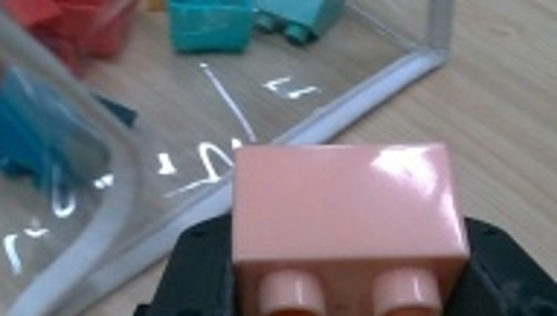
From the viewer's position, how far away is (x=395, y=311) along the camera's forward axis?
0.276 feet

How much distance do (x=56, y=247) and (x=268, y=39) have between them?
130 mm

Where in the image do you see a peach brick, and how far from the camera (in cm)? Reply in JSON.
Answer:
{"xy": [346, 233], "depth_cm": 8.5}

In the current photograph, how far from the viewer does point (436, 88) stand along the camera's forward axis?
0.865 feet

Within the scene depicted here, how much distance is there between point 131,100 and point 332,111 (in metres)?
0.075

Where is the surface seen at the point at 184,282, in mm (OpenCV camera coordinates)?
(-12, 16, 79)

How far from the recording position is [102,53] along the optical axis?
25.2cm

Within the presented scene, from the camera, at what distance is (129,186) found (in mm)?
157

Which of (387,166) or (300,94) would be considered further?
(300,94)

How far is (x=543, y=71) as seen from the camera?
0.919ft

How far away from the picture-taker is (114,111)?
0.704 feet

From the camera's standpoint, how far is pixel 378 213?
0.087 m

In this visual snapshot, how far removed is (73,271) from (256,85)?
114 millimetres

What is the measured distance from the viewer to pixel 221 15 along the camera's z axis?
25.0 cm

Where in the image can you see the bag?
[108,184]

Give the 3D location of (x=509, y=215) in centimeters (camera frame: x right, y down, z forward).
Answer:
(8.1, 2.0, 21.9)

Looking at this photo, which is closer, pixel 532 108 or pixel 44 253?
pixel 44 253

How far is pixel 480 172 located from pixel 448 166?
149 millimetres

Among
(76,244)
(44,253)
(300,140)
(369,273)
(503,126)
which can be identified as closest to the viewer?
(369,273)
